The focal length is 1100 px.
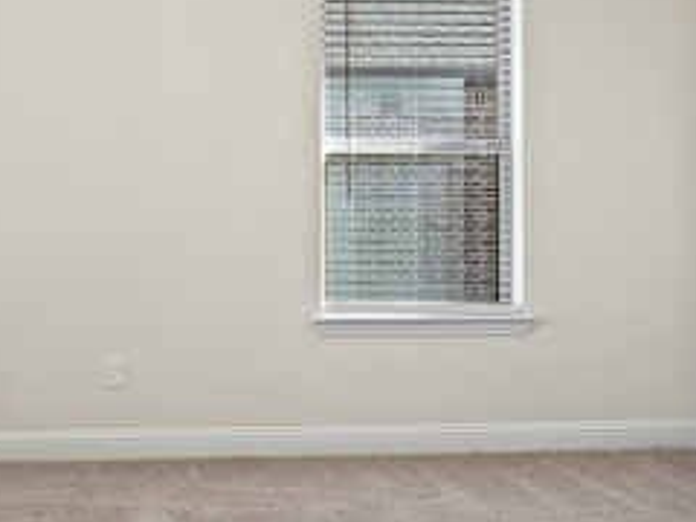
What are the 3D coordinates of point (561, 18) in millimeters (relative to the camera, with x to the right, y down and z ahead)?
(846, -991, 4680)

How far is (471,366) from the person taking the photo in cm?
468

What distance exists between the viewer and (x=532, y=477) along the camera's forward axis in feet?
14.2

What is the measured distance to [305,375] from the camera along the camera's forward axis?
14.8 feet

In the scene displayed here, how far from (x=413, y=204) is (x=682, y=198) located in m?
1.09

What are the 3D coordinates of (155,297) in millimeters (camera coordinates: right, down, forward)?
(-773, 145, 4353)

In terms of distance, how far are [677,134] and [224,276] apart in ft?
6.38

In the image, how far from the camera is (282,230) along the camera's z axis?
4446 mm

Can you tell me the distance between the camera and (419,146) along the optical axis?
4659 mm

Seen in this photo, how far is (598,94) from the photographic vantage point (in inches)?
185

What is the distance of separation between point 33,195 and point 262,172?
3.01 feet

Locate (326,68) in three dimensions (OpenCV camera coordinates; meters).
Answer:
(-0.10, -0.79, 4.53)

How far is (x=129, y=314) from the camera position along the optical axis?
433 cm

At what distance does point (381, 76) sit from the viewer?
4.63m

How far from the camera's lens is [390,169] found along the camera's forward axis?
4.65m

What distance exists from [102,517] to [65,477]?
53 centimetres

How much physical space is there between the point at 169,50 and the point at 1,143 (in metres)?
0.76

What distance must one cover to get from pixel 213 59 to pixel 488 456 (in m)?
1.94
